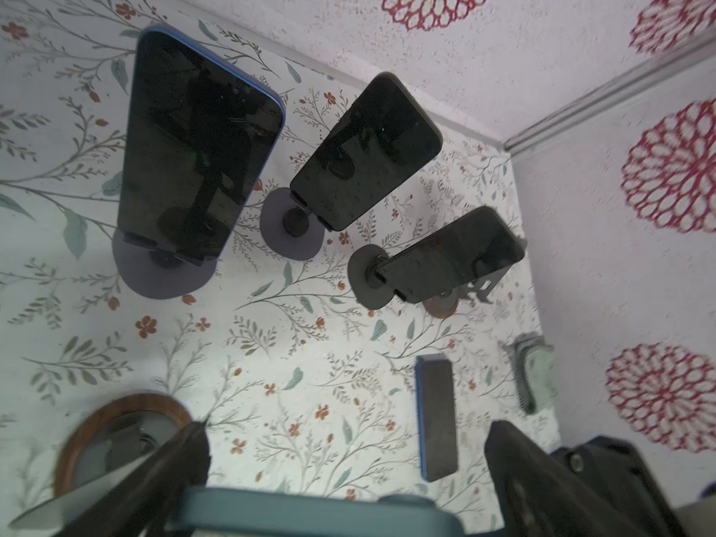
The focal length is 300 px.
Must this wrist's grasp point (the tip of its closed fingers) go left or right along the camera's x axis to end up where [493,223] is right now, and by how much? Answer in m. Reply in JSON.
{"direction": "right", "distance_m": 0.125}

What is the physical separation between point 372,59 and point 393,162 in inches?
11.82

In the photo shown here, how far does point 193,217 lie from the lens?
0.208 metres

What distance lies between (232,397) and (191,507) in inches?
9.56

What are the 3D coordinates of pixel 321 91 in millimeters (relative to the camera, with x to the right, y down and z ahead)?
(-49, -225, 405)

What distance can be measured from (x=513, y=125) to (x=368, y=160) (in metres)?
0.577

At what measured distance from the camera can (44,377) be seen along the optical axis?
220mm

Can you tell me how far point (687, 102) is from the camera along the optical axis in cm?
51.2

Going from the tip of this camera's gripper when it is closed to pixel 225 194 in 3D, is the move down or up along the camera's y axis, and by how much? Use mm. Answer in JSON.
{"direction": "up", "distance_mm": 95}

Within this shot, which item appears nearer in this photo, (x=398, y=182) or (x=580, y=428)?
(x=398, y=182)

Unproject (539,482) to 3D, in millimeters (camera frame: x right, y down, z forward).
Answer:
(44, 48, 73)

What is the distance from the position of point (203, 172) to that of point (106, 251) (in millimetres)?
141

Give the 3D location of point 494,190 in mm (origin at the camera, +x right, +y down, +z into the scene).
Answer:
(273, -147, 601)

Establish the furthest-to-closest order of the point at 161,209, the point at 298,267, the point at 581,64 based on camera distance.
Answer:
the point at 581,64, the point at 298,267, the point at 161,209

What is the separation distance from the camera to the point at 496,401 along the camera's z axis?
0.496m

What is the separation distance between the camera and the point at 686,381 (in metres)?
0.525

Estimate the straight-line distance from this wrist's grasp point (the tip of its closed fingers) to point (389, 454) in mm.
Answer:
319

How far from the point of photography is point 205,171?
0.182m

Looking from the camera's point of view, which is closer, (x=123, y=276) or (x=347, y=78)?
(x=123, y=276)

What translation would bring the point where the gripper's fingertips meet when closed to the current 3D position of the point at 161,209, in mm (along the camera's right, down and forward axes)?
(-132, -87, 105)

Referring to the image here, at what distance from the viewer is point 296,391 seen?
32.0 centimetres

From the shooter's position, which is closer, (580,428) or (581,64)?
(581,64)

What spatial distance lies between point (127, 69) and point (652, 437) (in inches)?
36.97

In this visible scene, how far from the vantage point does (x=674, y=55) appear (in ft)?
1.664

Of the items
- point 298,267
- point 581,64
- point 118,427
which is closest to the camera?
point 118,427

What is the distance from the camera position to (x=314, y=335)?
1.118ft

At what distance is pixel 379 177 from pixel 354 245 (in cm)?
13.9
